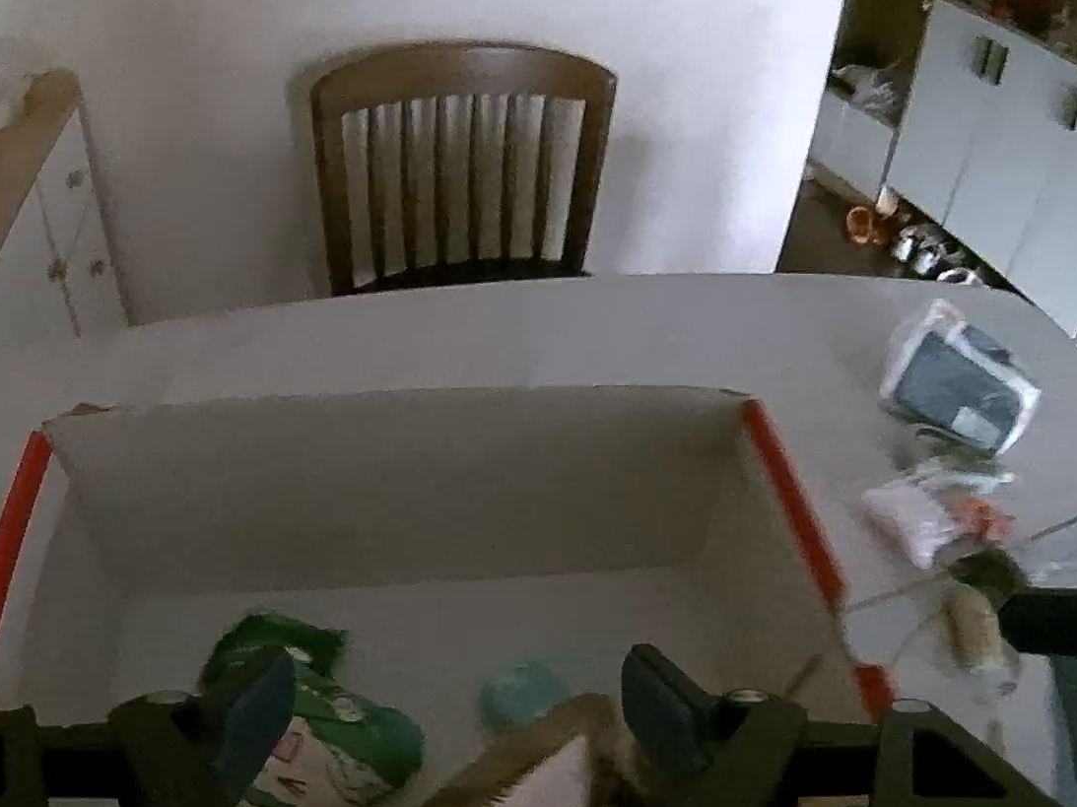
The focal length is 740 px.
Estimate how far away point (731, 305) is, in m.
0.51
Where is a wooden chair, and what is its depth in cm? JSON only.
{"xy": [461, 167], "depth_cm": 102.8}
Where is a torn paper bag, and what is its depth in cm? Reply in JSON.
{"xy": [517, 797], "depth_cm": 21.5}
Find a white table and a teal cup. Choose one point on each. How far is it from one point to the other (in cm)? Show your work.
White table: pixel (468, 329), depth ≈ 46.5 cm
Teal cup: pixel (527, 689), depth ≈ 27.3 cm
Offset in the image plane ≈ 17.7 cm
Depth offset = 46.5 − 27.3 = 19.2 cm
Straight-line distance = √(offset in the image plane² + depth offset²) = √(17.7² + 19.2²) = 26.1 cm
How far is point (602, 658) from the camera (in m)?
0.30
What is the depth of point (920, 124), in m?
1.99
